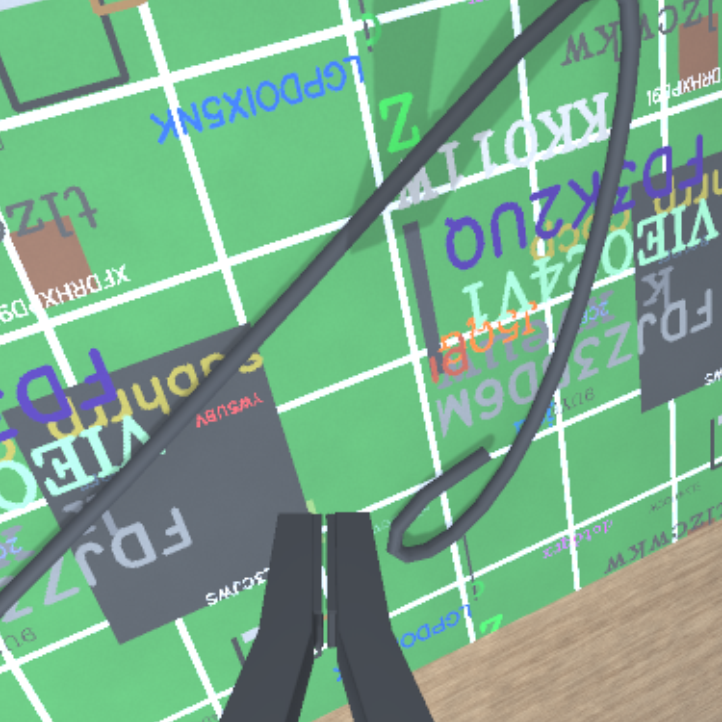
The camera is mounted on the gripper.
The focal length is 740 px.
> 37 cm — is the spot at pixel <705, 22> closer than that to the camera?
Yes.
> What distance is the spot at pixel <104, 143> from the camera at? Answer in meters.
0.145 m.
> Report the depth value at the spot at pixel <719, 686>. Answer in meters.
2.109 m.
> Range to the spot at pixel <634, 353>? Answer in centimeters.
22.1 cm.
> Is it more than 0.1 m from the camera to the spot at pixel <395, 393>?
Yes.
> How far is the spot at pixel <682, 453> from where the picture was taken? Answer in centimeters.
24.6 cm.
